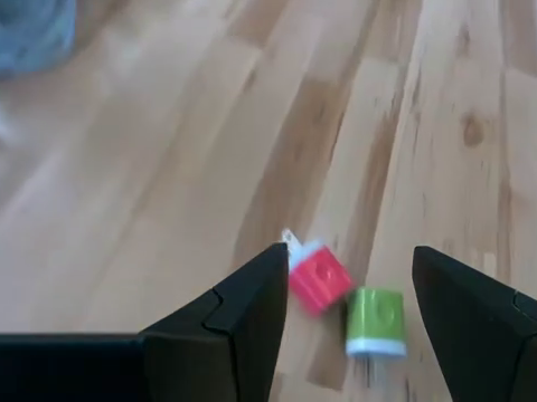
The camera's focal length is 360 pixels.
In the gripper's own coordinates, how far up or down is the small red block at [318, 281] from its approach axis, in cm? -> 5.7 cm down
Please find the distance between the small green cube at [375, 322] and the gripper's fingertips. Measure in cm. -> 10.3 cm
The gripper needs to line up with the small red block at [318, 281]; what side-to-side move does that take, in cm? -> 1.1 cm left
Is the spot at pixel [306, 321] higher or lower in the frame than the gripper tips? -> lower
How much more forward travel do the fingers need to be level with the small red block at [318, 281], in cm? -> 8.3 cm
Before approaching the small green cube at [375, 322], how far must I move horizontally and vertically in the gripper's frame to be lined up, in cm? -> 2.1 cm right and 7.4 cm down
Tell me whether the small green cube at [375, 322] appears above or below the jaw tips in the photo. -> below
